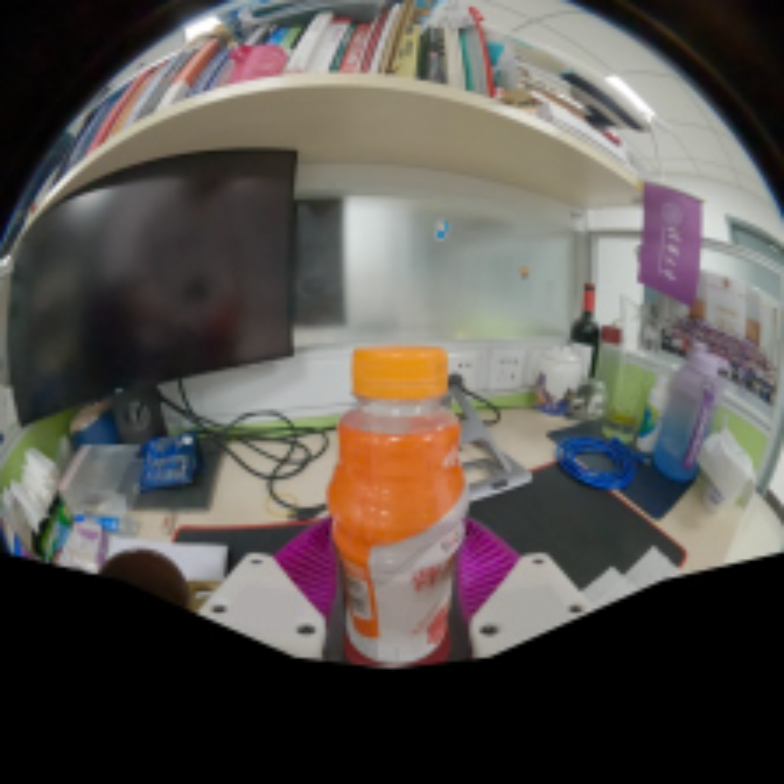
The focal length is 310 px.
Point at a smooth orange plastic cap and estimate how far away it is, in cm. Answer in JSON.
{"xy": [400, 369], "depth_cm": 9.0}
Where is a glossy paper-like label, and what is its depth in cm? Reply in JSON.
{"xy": [397, 554], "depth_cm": 9.1}
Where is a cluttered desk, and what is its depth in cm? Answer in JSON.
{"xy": [561, 526], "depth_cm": 30.1}
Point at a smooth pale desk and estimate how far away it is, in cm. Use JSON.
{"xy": [250, 498], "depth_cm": 35.5}
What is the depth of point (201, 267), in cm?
31.2
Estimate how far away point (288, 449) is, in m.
0.468
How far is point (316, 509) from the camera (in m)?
0.339
